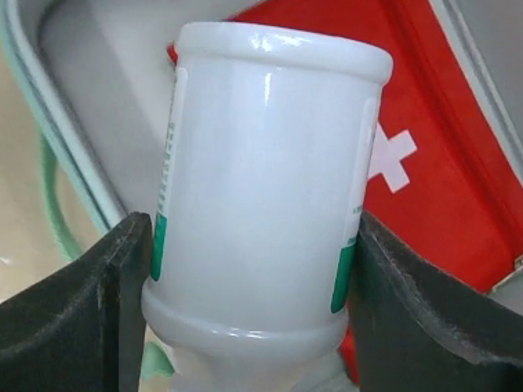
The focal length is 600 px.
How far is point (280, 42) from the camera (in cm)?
10.8
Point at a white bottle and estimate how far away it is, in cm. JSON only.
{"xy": [279, 89], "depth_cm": 10.9}
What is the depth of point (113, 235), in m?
0.123
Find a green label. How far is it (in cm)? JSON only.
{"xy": [348, 250], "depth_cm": 12.1}
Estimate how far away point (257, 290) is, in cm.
11.2
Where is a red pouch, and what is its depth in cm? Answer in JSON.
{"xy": [449, 199], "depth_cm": 30.8}
